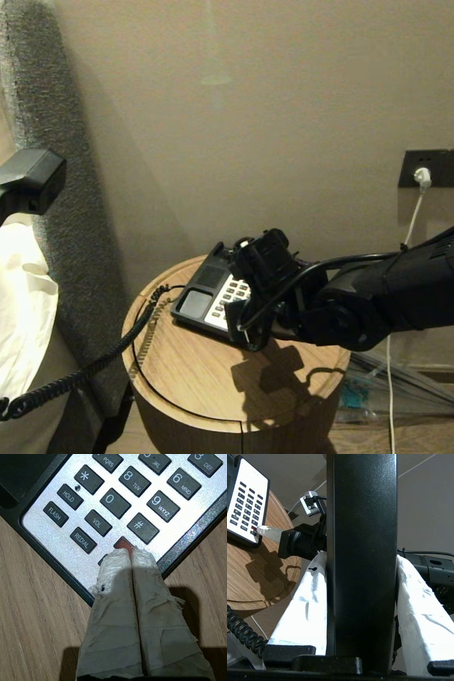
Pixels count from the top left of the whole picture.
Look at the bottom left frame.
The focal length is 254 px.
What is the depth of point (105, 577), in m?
0.104
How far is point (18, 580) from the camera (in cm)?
17.9
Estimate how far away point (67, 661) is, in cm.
17.1
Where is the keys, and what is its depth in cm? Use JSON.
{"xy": [130, 481], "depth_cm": 13.2}
